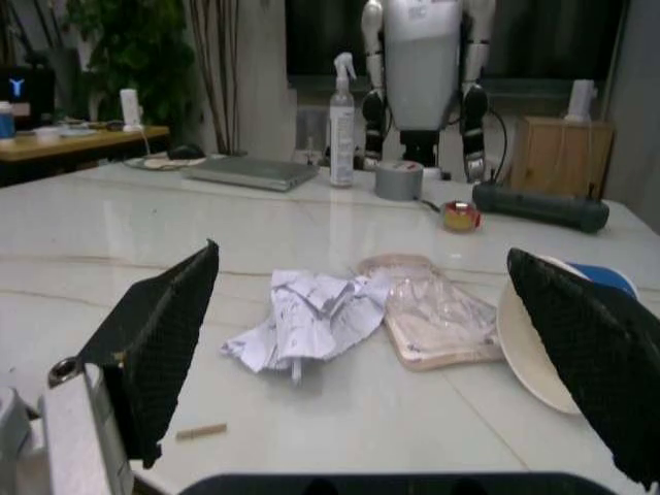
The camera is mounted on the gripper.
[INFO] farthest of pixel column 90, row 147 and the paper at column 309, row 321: Pixel column 90, row 147.
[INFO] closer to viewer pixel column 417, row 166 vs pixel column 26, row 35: Pixel column 417, row 166.
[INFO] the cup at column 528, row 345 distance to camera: 28 centimeters.
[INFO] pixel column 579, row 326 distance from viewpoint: 9 centimeters.
